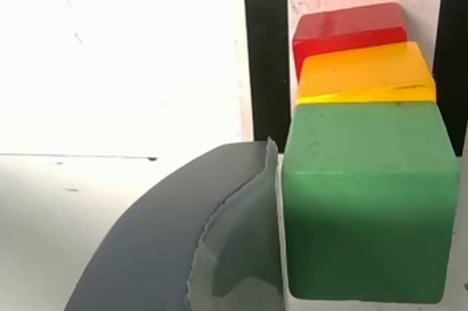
<question>If the green cube at (371, 168) were perfectly sharp in this shot, would any blur on the red cube at (376, 24) come from it being behind the focus or in front of the focus?</question>
<answer>Behind the focus</answer>
<question>To tow the red cube at (376, 24) closer to the centre of the photo, which side of it should the rope be tied to, left or right?</question>
<answer>Left</answer>
<question>If the screen darkens row by row starting at the top, which of the red cube at (376, 24) or the green cube at (371, 168) goes dark first?</question>
<answer>The red cube</answer>
